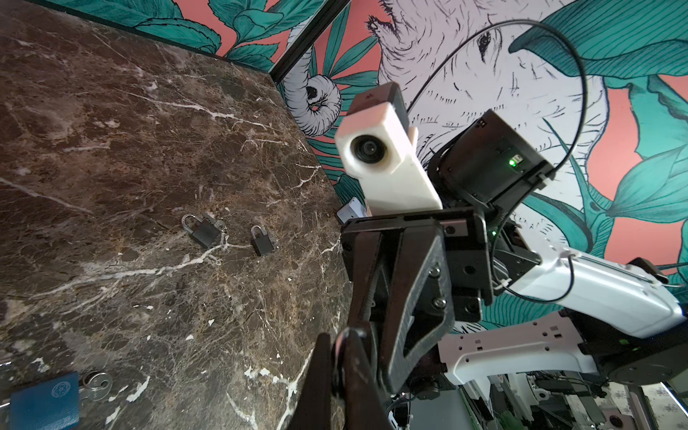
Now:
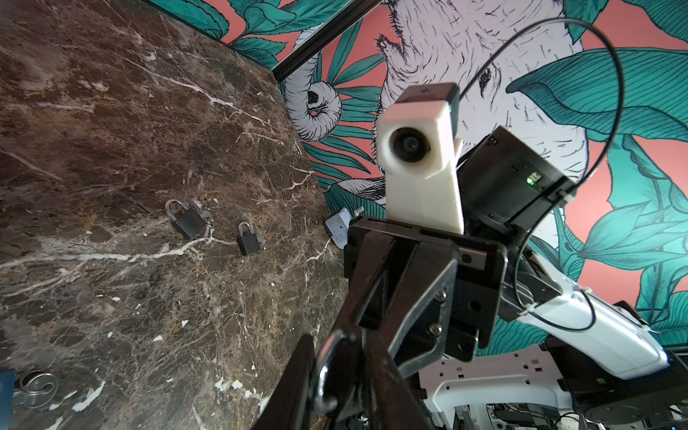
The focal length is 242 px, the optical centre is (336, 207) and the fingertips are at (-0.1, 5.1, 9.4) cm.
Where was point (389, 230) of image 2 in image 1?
[376, 226]
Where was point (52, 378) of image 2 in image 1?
[106, 376]
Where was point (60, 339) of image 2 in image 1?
[109, 344]
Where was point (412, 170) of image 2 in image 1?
[377, 169]
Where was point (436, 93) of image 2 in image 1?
[379, 97]
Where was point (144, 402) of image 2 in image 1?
[184, 392]
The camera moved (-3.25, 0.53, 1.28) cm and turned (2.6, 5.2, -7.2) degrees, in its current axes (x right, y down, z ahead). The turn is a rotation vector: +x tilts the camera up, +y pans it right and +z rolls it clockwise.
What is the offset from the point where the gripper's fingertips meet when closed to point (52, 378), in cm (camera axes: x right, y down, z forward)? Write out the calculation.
In image 1: (106, 376)
Lens distortion: small, but non-square pixels can throw off triangulation
Estimated depth ~ 18.3 cm
Right of the camera ~ -21.6 cm
Down from the camera ~ 12.2 cm
Offset = (right, down, depth) - fingertips = (-21.6, 12.2, 18.3) - (-0.1, 5.1, 9.4) = (-21.5, 7.1, 8.9) cm
Between the fingers? no
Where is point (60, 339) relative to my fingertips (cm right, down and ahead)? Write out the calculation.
In image 1: (109, 344)
Lens distortion: small
With the camera's turn undone = (109, 344) rotated by (-2.6, -5.2, 7.2) degrees = (38, 339)
Parallax in x = 38 - 60 = -22 px
Pixels from centre = 38 - 336 = -298 px
Depth = (focal length * move right - pixels from centre * move ahead) / parallax = (242 * (-3.25) - (-298) * 1.28) / (-22) = (-786.5 - (-381.44)) / (-22) = -405.06 / (-22) = 18.4 cm
Right of the camera ~ -21.1 cm
Down from the camera ~ 9.5 cm
Offset = (right, down, depth) - fingertips = (-21.1, 9.5, 18.4) - (-0.1, 5.1, 9.4) = (-21.0, 4.4, 9.0) cm
Between the fingers? no
